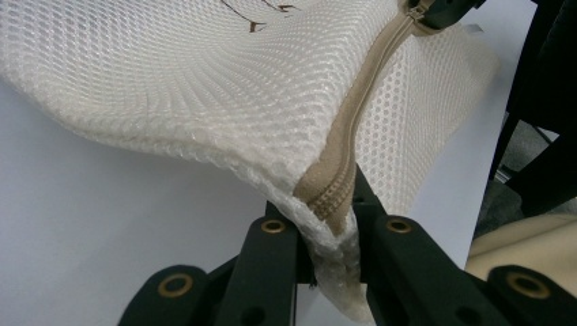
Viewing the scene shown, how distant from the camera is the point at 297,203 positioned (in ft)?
0.239

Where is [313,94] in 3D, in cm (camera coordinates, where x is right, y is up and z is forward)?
(0.7, 2.0, 8.7)

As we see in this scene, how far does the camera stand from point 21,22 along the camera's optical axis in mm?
107

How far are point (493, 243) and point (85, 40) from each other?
274mm

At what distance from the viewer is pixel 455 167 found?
0.631 ft

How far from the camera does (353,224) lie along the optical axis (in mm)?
76

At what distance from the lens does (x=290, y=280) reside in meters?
0.056

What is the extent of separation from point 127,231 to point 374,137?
0.365ft

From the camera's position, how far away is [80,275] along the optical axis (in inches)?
4.09

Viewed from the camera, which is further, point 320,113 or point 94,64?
point 94,64

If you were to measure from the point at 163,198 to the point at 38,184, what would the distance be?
0.047 m

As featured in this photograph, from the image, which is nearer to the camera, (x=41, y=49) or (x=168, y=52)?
(x=41, y=49)

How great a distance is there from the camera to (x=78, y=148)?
128 millimetres

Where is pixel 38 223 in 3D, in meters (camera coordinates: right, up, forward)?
(-0.092, -0.022, 0.108)

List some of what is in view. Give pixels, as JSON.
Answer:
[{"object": "bag", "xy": [204, 87]}]

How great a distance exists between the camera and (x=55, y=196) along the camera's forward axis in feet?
0.376
